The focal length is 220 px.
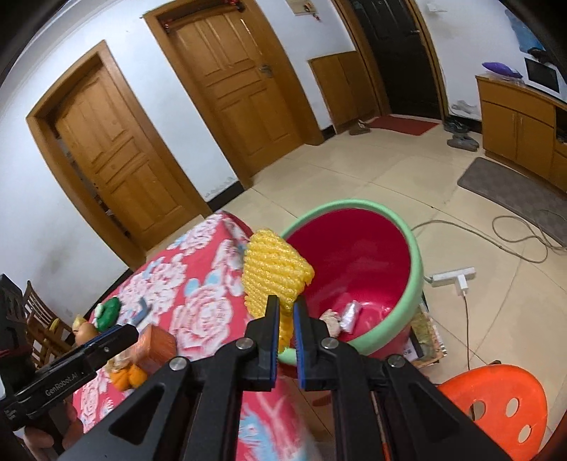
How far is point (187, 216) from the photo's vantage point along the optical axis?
1981 mm

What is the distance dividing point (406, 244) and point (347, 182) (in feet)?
4.070

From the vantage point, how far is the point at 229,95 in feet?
5.334

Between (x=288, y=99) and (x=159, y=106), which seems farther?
(x=288, y=99)

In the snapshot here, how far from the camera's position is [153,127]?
1293 mm

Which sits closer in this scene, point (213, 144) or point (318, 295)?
point (318, 295)

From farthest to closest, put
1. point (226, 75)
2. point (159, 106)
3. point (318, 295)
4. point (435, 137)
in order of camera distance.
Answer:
1. point (226, 75)
2. point (435, 137)
3. point (159, 106)
4. point (318, 295)

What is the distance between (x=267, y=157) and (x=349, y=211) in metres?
2.011

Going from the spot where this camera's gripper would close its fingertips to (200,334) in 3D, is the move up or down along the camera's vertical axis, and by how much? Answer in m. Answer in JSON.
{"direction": "down", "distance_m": 0.073}

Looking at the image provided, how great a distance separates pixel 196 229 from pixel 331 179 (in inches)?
48.21

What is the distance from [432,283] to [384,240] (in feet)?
1.717

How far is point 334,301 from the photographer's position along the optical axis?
0.467 metres

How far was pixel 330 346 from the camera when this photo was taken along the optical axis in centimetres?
7.5

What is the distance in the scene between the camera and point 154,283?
1.251ft

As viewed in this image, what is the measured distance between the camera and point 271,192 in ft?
5.576

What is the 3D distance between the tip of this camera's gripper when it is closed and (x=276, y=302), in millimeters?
19

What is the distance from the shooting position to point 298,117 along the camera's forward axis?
1.968 metres

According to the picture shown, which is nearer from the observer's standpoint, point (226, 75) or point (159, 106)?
point (159, 106)

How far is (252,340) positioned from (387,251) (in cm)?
29.7

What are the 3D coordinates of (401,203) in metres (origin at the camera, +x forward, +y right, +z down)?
(1.018, 0.620, -0.231)

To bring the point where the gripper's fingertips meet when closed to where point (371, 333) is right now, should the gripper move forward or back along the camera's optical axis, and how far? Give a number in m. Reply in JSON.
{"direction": "forward", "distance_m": 0.045}

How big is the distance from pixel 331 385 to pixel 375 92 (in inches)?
110.66

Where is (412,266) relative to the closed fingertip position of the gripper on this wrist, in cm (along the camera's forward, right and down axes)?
(7.0, 13.3, -1.5)

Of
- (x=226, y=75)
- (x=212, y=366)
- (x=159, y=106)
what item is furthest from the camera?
(x=226, y=75)

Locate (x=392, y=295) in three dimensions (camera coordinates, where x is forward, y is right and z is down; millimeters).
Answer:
(393, 217, 98)

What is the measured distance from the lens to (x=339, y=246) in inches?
14.84

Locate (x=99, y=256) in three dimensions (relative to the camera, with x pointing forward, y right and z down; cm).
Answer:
(147.9, -172.4, 8.8)
